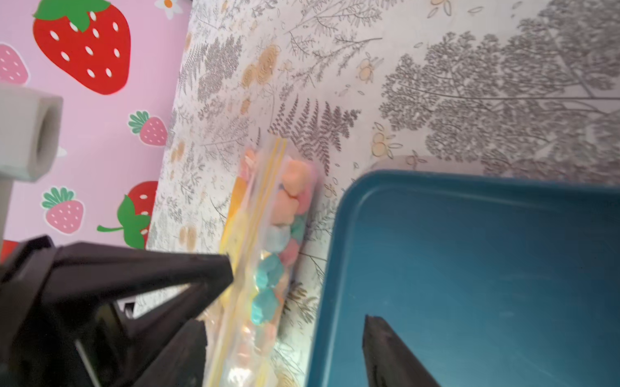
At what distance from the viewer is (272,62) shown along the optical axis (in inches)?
12.21

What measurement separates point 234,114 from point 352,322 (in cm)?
28.2

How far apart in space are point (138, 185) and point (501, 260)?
0.699 m

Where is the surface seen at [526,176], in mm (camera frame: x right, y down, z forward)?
(101, -8, 140)

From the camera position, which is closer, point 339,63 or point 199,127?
point 339,63

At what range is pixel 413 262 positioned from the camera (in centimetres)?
16.8

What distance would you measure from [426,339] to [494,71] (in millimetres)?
138

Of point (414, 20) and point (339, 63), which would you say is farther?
point (339, 63)

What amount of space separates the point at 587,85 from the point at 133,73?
28.30 inches

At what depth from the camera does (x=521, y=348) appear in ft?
0.428

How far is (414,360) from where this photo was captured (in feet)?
0.258

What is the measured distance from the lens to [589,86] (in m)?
0.129

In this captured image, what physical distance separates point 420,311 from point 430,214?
50 mm

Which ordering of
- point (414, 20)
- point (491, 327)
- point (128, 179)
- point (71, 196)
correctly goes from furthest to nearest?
1. point (128, 179)
2. point (71, 196)
3. point (414, 20)
4. point (491, 327)

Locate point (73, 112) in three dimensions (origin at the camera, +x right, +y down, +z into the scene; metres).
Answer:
(-0.490, -0.155, 0.517)

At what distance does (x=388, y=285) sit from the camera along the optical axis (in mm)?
178

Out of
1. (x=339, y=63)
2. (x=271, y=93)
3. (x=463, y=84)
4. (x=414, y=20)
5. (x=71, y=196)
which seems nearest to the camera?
(x=463, y=84)

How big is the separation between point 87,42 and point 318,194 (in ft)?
2.027

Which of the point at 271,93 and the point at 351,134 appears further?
the point at 271,93

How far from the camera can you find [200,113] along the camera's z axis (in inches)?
18.01

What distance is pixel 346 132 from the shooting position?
221mm

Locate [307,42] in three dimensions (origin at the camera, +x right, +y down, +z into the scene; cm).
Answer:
(-0.3, -14.1, 27.0)

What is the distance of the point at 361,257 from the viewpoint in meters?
0.193
